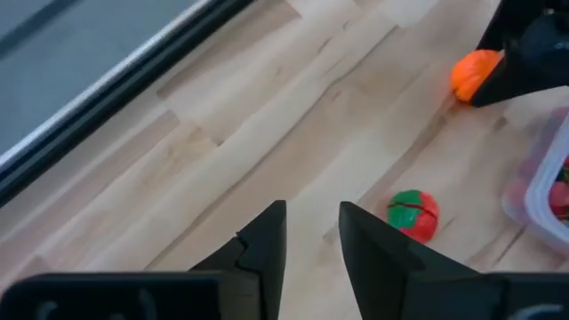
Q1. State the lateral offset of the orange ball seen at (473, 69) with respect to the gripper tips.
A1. 0.166 m right

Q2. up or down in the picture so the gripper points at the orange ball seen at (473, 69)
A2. up

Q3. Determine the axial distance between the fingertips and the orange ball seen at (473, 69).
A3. 0.188 m

